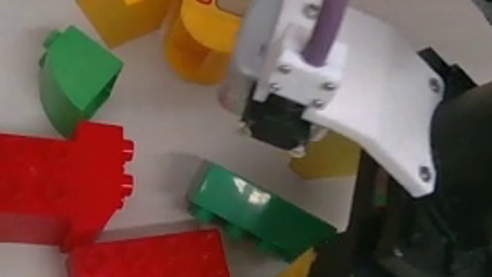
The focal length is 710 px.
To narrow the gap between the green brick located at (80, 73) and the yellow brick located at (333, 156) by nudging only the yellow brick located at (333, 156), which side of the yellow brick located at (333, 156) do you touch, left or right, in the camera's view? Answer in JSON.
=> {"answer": "right"}
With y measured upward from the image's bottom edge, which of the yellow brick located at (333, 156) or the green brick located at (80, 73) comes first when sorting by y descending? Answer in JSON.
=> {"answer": "the green brick"}
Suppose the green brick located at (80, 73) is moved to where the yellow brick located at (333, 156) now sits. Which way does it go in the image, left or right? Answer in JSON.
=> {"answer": "right"}
